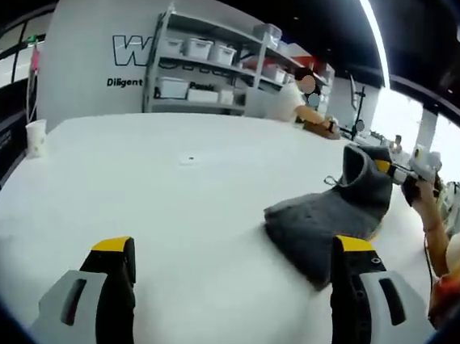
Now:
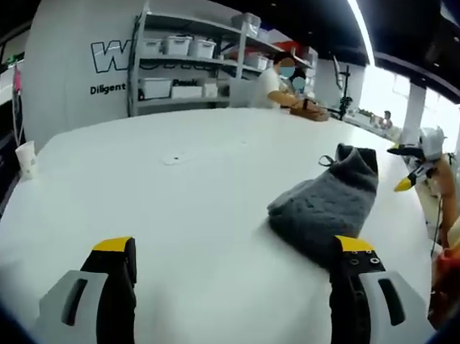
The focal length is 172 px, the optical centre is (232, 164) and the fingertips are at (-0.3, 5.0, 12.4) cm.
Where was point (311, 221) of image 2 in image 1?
[306, 231]
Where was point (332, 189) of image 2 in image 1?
[334, 204]
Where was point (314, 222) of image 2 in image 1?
[308, 232]
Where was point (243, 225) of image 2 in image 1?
[240, 231]
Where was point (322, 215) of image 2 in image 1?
[318, 227]
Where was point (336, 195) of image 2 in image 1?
[337, 210]
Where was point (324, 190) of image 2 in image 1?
[326, 203]
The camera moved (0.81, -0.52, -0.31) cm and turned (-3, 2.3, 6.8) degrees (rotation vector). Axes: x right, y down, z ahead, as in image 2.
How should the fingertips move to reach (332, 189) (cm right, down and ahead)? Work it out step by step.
Match in image 1: (334, 204)
Lens distortion: too large to triangulate
Estimated depth ~ 25.2 cm
Right of the camera ~ 16.9 cm
Down from the camera ~ 4.1 cm
From the fingertips = (right, down, depth) - fingertips = (16.9, 4.1, 25.2) - (-0.3, 5.0, 12.4) = (17.2, -0.9, 12.8) cm
Would the fingertips close on that exact spot? no
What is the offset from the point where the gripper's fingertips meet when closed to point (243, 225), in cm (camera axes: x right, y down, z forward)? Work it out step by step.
Match in image 1: (240, 231)
Lens distortion: small
Corrected for the turn = (240, 231) rotated by (3, -2.3, -6.8) degrees = (240, 220)
Parallax in y = 220 - 225 = -5 px, too small to triangulate
Estimated depth ~ 22.1 cm
Right of the camera ~ 1.5 cm
Down from the camera ~ 8.2 cm
From the fingertips = (right, down, depth) - fingertips = (1.5, 8.2, 22.1) - (-0.3, 5.0, 12.4) = (1.8, 3.2, 9.7) cm
Would the fingertips close on that exact spot? no
